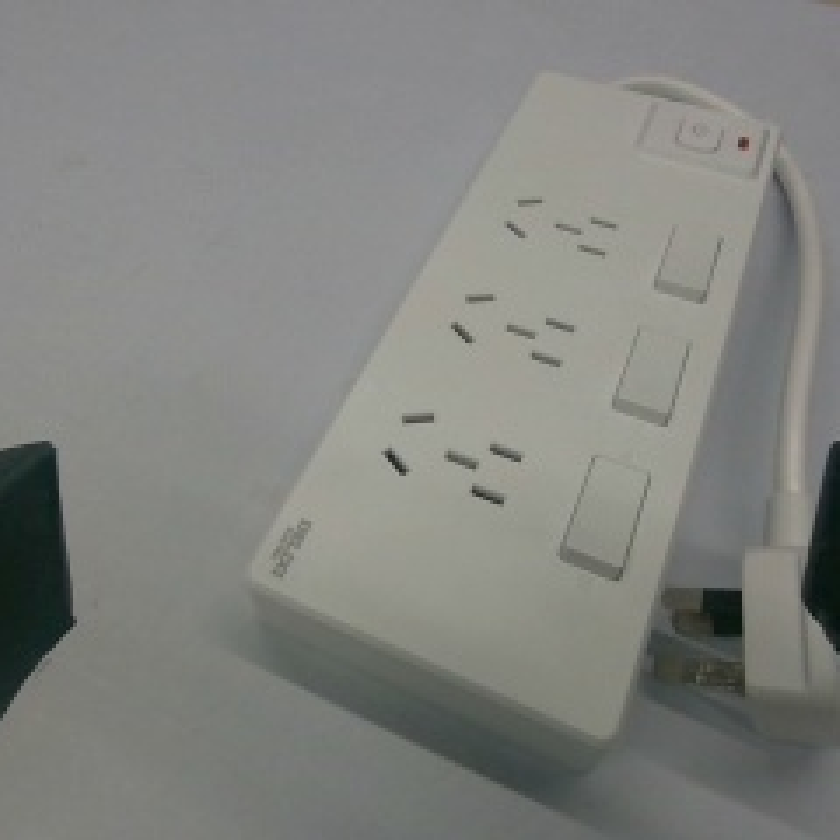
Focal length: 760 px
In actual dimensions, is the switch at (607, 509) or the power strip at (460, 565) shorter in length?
switch
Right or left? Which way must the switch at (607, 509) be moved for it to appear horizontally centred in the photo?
left
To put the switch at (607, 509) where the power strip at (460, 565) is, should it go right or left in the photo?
left
